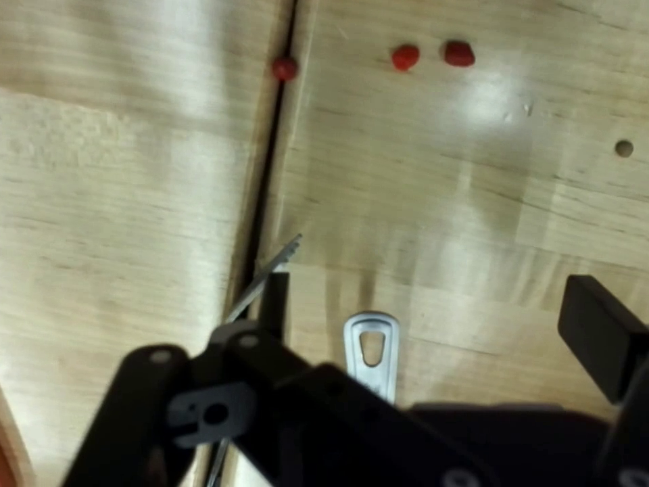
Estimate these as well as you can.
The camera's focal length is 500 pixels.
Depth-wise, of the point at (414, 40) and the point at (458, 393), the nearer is the point at (414, 40).
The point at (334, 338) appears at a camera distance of 211 millimeters.
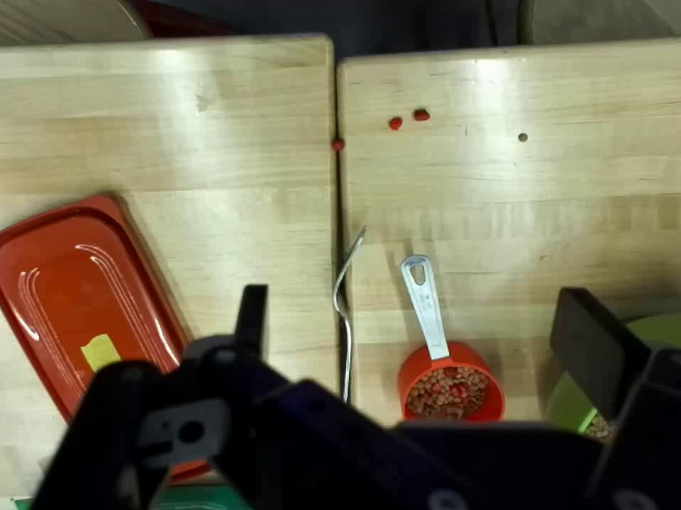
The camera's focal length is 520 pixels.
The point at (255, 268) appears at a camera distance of 377 millimeters.
